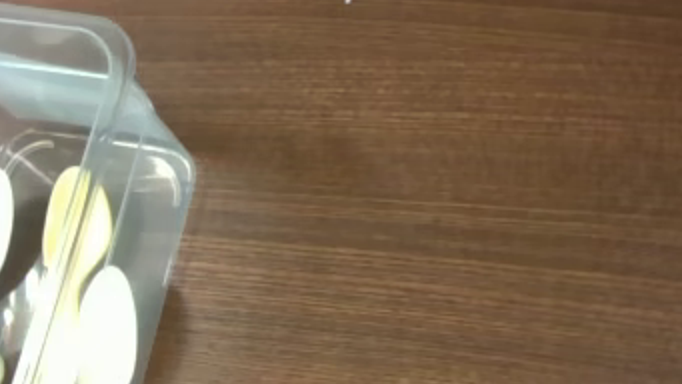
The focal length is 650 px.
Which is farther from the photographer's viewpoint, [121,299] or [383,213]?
[383,213]

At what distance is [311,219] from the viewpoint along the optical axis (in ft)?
0.981

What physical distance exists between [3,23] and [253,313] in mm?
153

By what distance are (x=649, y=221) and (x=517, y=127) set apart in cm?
7.0

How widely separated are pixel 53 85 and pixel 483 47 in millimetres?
198

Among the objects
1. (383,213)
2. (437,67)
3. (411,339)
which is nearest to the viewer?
(411,339)

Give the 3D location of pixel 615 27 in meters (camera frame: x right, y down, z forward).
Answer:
(0.129, -0.077, 0.310)

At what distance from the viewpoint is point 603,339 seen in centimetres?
26.3

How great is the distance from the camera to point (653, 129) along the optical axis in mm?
290

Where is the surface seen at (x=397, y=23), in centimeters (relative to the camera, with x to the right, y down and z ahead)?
(2.8, -8.4, 32.7)

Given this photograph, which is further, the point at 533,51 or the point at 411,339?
the point at 533,51

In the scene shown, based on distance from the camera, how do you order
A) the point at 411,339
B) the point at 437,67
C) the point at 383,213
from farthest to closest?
the point at 437,67 > the point at 383,213 > the point at 411,339

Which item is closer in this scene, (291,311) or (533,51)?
(291,311)

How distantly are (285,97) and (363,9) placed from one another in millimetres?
61

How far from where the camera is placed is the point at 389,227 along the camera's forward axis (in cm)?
29.2

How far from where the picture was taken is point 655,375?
0.840 feet

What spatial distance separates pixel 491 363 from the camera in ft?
0.873

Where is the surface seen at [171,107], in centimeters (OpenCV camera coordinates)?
(-8.6, -4.3, 33.0)

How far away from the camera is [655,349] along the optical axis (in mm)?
259

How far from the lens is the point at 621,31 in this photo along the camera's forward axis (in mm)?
309

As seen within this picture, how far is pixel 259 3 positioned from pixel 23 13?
0.132m

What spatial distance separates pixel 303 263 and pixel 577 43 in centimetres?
16.5

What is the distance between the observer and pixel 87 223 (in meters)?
0.295
